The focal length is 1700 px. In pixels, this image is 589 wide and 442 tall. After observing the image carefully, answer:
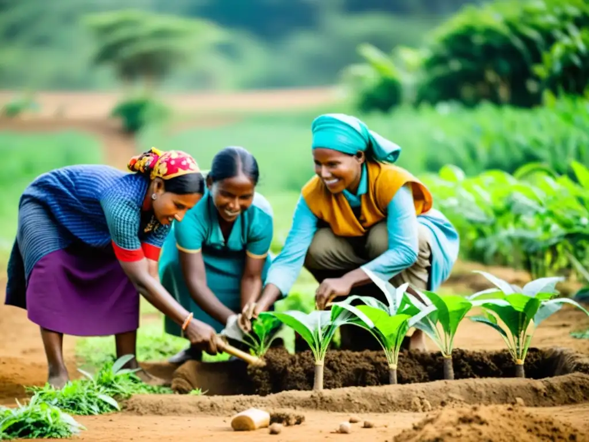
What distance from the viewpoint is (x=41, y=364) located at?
8742 millimetres

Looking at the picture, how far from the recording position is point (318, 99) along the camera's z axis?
31.0 m

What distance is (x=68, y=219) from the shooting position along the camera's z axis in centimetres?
779

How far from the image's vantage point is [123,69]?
31.3 m

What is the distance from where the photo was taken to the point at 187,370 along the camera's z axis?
7766 mm

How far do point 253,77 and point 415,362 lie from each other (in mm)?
24744

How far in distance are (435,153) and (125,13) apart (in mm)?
13580

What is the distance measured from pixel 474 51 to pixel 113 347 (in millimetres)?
15510

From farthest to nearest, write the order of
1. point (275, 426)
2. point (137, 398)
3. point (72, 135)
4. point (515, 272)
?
1. point (72, 135)
2. point (515, 272)
3. point (137, 398)
4. point (275, 426)

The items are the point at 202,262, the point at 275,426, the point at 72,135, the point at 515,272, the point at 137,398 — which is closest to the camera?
the point at 275,426

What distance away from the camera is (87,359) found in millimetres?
9133

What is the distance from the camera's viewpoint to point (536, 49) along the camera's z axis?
23.5 meters

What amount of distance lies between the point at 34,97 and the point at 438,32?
283 inches

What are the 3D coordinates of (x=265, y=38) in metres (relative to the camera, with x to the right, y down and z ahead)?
(-0.55, -3.47, 32.22)

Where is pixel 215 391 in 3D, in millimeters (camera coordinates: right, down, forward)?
(-364, 785, 7816)

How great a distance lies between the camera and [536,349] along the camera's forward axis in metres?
7.24

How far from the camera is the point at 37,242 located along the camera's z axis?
305 inches

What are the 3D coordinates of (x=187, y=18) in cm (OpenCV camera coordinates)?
(-201, -382, 3203)

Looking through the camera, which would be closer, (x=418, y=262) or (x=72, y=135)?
(x=418, y=262)

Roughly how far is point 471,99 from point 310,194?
1731 centimetres

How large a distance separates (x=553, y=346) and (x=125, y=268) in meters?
1.90

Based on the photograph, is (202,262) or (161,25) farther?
(161,25)

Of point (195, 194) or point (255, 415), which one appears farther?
point (195, 194)
